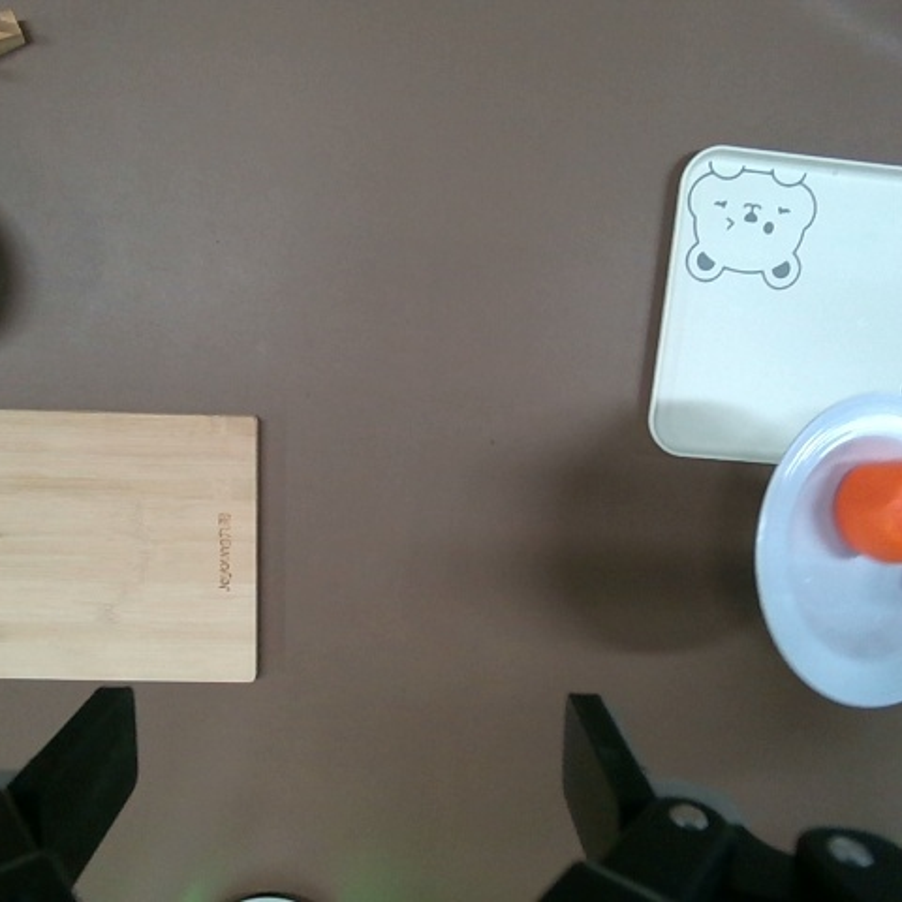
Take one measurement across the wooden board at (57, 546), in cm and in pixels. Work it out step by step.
Real size ≈ 23.5 cm
Edges: (54, 678), (61, 413)
Size in pixels = √((61 - 54)² + (678 - 413)²) = 265 px
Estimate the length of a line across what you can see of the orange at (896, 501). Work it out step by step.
Real size ≈ 6.9 cm
Edges: (896, 461), (896, 560)
Size in pixels = 560 - 461 = 99 px
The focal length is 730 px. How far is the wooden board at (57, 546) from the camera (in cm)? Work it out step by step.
Distance from the camera = focal length × real size / size in pixels = 730 × 23.5 / 265 = 64.7 cm
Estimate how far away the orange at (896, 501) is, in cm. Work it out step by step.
Distance from the camera = focal length × real size / size in pixels = 730 × 6.9 / 99 = 50.9 cm
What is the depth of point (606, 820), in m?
0.120
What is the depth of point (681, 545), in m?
0.668
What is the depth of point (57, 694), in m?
0.654
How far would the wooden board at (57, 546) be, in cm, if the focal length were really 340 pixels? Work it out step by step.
Distance from the camera = focal length × real size / size in pixels = 340 × 23.5 / 265 = 30.2 cm
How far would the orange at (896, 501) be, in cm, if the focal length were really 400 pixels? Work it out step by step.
Distance from the camera = focal length × real size / size in pixels = 400 × 6.9 / 99 = 27.9 cm
